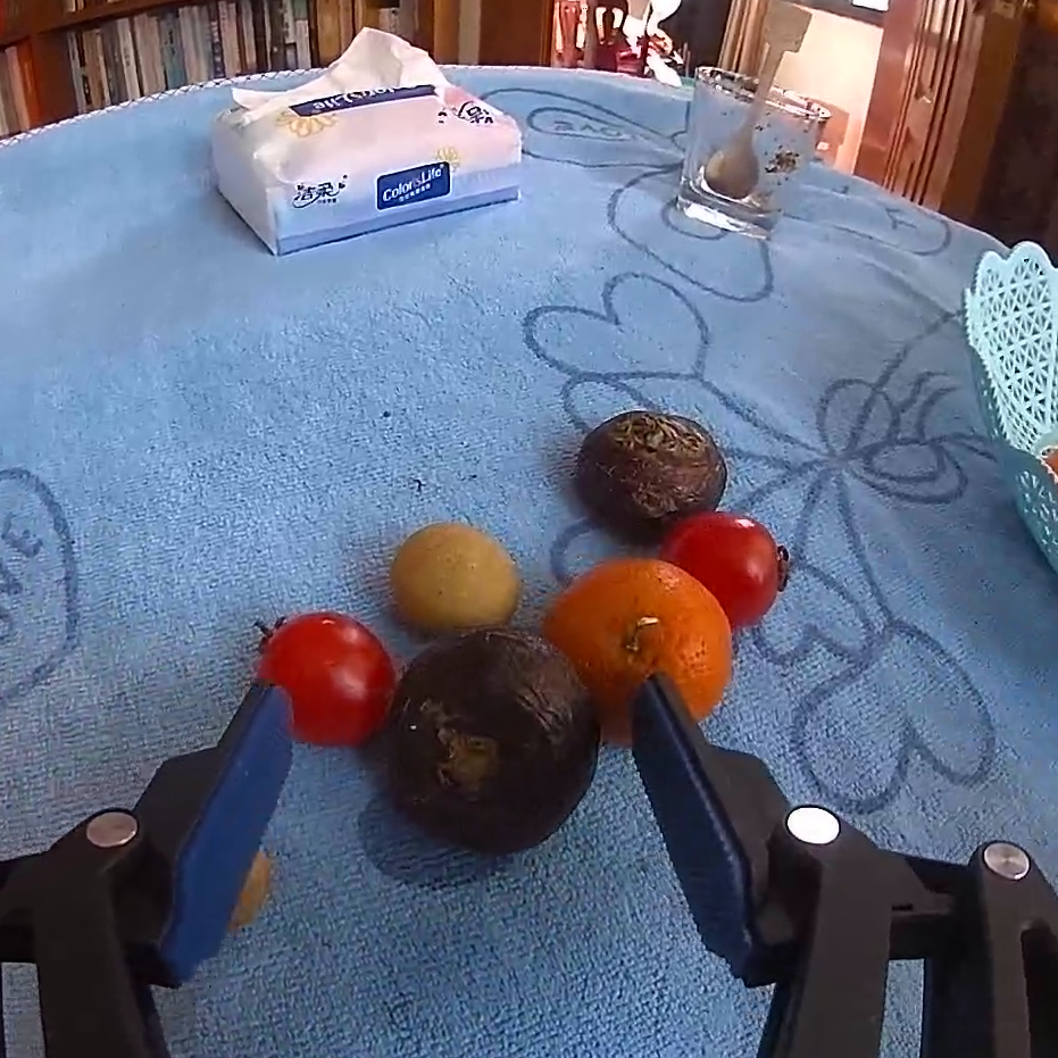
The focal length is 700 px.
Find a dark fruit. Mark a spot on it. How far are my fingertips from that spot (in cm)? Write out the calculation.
Where the fingertips would meet: at (459, 691), depth ≈ 13.1 cm
Dark fruit: at (490, 736), depth ≈ 11.2 cm
Ahead = object depth − fingertip depth = 11.2 − 13.1 = -1.9 cm
Right of the fingertips ≈ 0.5 cm
Down from the fingertips ≈ 0.3 cm
Straight-line distance = √(ahead² + right² + down²) = √((-1.9)² + 0.5² + 0.3²) = 2.0 cm
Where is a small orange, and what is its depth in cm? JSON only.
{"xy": [629, 619], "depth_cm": 12.4}
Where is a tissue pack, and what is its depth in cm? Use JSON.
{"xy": [376, 142], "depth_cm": 26.1}
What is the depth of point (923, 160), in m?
0.692
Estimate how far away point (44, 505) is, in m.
0.175
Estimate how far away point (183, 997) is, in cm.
9.8
